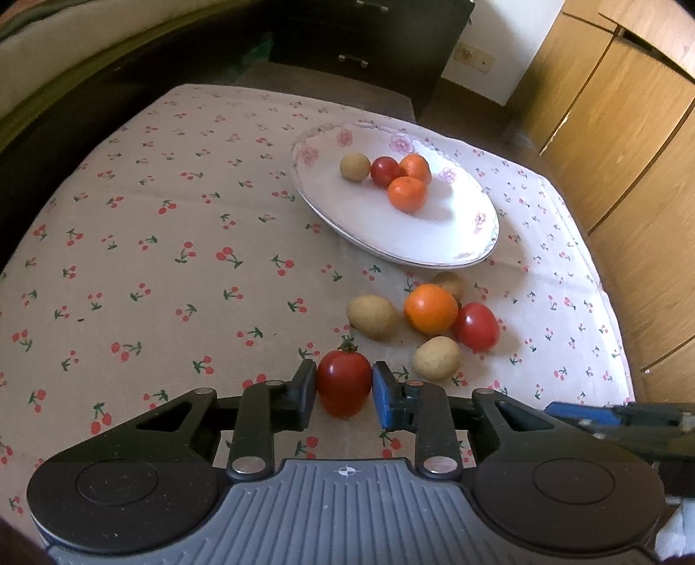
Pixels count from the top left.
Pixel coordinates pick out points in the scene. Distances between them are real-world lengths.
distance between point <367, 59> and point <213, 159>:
84cm
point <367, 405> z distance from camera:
18cm
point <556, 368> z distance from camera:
23cm
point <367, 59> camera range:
81cm
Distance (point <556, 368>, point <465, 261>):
13cm
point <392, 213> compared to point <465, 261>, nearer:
point <465, 261>
